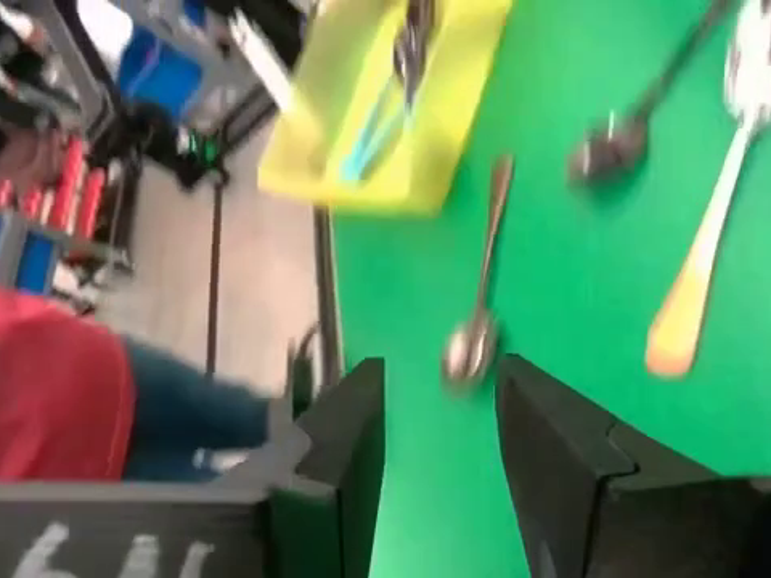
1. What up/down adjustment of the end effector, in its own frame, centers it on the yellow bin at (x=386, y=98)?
Shift 5.3 centimetres up.
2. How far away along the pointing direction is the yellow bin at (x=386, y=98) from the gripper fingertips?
42.9 centimetres in the pointing direction.
